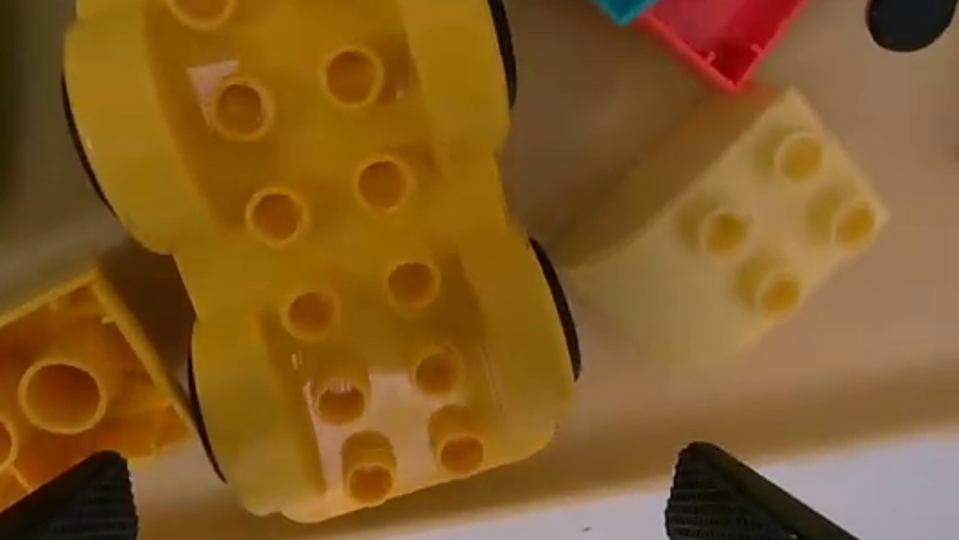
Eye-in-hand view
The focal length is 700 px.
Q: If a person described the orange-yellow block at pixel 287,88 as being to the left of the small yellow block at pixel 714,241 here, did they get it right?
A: yes
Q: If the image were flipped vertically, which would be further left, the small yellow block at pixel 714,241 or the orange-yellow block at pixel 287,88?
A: the orange-yellow block
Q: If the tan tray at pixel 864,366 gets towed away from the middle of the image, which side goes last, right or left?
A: left
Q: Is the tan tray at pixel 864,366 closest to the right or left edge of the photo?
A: right
